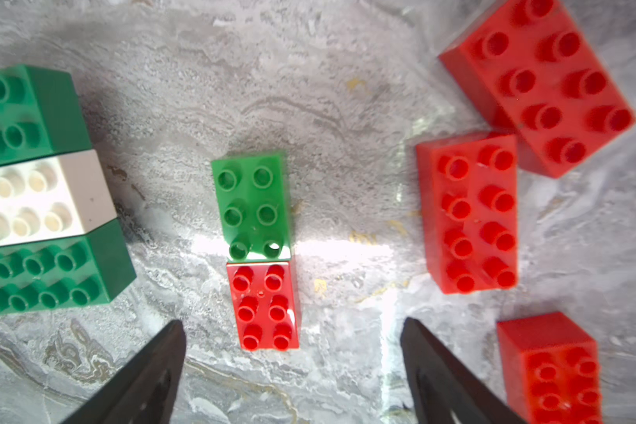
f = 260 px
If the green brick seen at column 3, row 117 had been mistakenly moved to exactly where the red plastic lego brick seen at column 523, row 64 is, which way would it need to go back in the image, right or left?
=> left
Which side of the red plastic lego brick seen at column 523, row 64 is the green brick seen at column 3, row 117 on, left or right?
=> left
